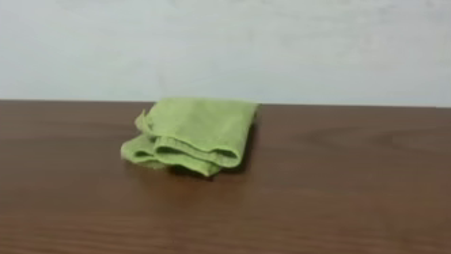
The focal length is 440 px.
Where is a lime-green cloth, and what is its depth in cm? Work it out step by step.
Position in the image: (190, 136)
Edge pixels: (135, 124), (249, 143)
Size in pixels = √((249 − 135)² + (143 − 124)²) = 116 px
Real size ≈ 13.3 cm
Distance from the camera = focal length × real size ÷ size in pixels = 440 × 13.3 ÷ 116 = 50.4 cm
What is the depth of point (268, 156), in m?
0.504
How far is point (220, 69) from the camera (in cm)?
65.1
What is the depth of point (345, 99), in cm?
64.3
